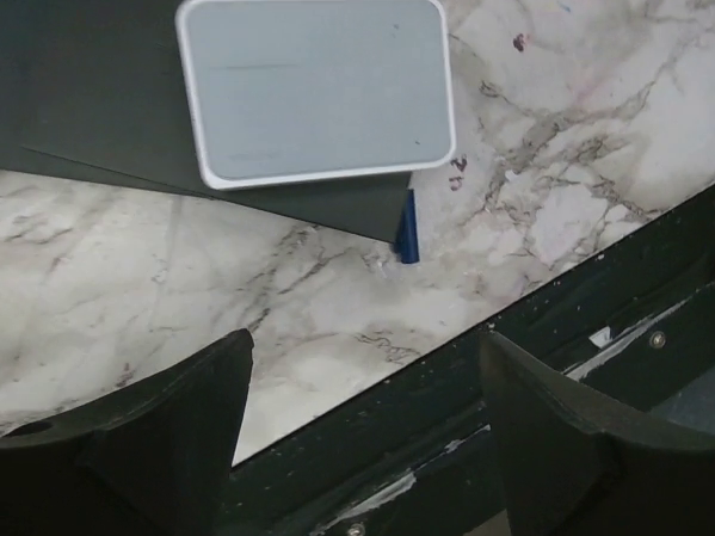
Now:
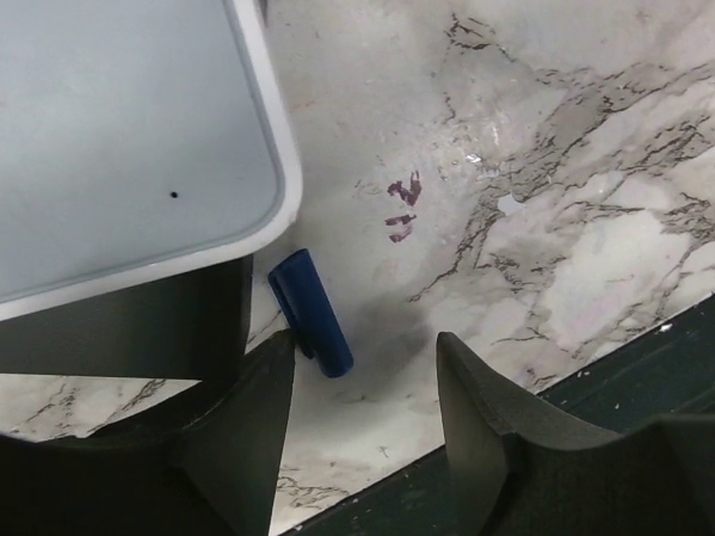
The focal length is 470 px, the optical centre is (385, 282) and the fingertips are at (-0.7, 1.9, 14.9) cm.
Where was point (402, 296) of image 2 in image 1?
[456, 222]
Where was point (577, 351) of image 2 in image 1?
[551, 266]
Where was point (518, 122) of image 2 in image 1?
[513, 133]
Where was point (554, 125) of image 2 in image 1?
[531, 135]
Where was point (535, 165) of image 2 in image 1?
[523, 155]
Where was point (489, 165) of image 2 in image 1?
[500, 153]
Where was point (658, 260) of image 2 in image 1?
[591, 213]
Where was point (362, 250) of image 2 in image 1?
[436, 193]
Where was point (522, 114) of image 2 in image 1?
[515, 129]
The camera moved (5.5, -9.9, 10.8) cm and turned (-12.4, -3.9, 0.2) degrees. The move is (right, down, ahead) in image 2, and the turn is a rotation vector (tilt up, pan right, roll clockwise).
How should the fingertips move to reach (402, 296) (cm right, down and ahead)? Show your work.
In image 1: (456, 222)
Lens distortion: small
Without the rotation = (456, 222) rotated by (12.4, 3.9, -0.2) degrees = (494, 112)
Disparity in y = 112 - 296 = -184 px
Pixels from centre = 112 - 282 = -170 px
Depth = (focal length * move down - pixels from centre * move ahead) / disparity = (470 * (-9.9) - (-170) * 10.8) / (-184) = (-4653 - (-1836)) / (-184) = -2817 / (-184) = 15.3 cm
Right of the camera = (x - centre x) * depth / focal length = (402 - 385) * 15.3 / 470 = 0.6 cm
Down from the camera = (y - centre y) * depth / focal length = (296 - 282) * 15.3 / 470 = 0.5 cm
From the fingertips = (right, down, depth) - fingertips = (0.6, 0.5, 15.3) - (-0.7, 1.9, 14.9) = (1.3, -1.4, 0.4) cm
Between the fingers? maybe
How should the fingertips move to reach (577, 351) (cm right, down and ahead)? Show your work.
In image 1: (551, 266)
Lens distortion: small
Without the rotation = (551, 266) rotated by (12.4, 3.9, -0.2) degrees = (594, 159)
Disparity in y = 159 - 351 = -192 px
Pixels from centre = 159 - 282 = -123 px
Depth = (focal length * move down - pixels from centre * move ahead) / disparity = (470 * (-9.9) - (-123) * 10.8) / (-192) = (-4653 - (-1328.4)) / (-192) = -3324.6 / (-192) = 17.3 cm
Right of the camera = (x - centre x) * depth / focal length = (577 - 385) * 17.3 / 470 = 7.1 cm
Down from the camera = (y - centre y) * depth / focal length = (351 - 282) * 17.3 / 470 = 2.5 cm
From the fingertips = (right, down, depth) - fingertips = (7.1, 2.5, 17.3) - (-0.7, 1.9, 14.9) = (7.8, 0.6, 2.4) cm
Between the fingers? no
